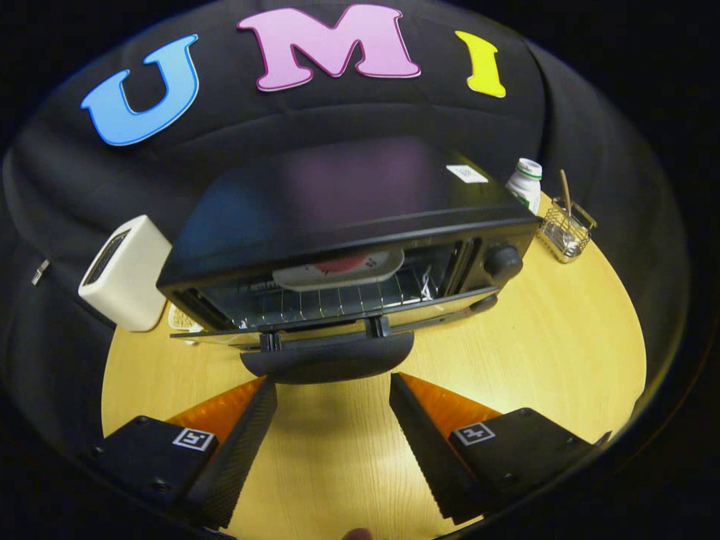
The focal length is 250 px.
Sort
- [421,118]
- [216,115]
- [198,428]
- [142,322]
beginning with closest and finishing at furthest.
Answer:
[198,428] < [142,322] < [216,115] < [421,118]

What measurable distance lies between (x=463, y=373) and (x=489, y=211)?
0.21 m

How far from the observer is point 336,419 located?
0.23 m

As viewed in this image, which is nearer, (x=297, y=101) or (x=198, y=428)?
(x=198, y=428)

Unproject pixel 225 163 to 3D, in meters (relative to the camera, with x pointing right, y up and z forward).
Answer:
(-0.315, 0.303, 0.476)

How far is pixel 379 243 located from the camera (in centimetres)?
15.0

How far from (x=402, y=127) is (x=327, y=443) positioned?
0.72m

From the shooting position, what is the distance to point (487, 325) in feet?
0.97

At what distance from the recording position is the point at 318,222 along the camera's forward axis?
0.17 meters

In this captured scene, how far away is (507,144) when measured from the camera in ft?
1.93

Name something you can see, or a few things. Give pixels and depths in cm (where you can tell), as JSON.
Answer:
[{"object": "small wire basket", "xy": [567, 229]}, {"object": "black toaster oven", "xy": [327, 217], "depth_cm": 17.0}, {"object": "white bottle", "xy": [526, 184], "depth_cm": 27.7}, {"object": "dark door handle", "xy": [327, 358]}, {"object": "cream toaster", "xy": [126, 274], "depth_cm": 26.9}, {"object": "white plate", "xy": [338, 278]}]

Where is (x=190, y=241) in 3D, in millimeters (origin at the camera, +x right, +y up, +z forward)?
(-143, 30, 172)

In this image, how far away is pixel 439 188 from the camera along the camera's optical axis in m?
0.19

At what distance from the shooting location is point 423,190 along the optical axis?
0.608ft

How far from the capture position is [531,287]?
32.1 centimetres

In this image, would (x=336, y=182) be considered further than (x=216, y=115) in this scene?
No

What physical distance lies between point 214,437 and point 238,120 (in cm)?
61.6

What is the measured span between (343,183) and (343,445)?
1.018ft
